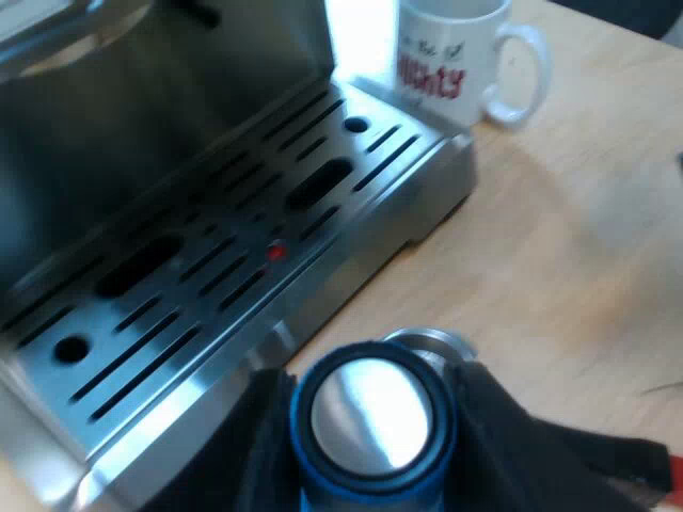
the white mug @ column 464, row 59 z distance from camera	46.1 centimetres
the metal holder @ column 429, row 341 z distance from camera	32.3 centimetres
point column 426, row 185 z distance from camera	40.6 centimetres
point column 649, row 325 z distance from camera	39.6 centimetres
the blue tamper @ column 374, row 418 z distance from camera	9.4 centimetres
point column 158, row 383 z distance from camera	31.6 centimetres
